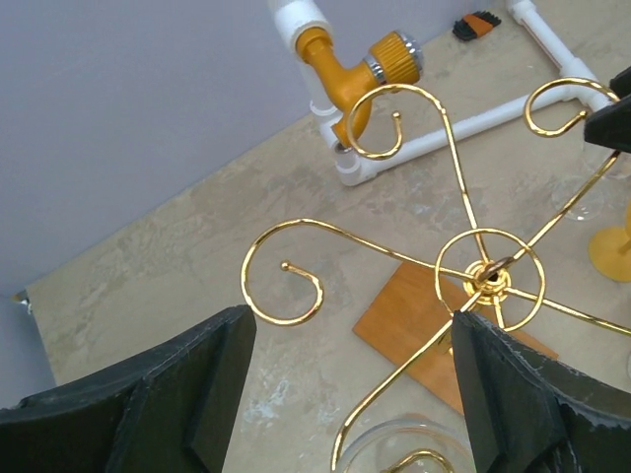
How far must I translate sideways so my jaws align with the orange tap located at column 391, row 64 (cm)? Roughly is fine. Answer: 2 right
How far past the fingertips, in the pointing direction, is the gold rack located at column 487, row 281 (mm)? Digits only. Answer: 47
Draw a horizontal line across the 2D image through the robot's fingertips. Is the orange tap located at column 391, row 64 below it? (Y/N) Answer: N
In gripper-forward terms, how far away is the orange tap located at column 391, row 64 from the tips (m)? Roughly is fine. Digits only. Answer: 0.20
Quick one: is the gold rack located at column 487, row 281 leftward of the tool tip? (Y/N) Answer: N
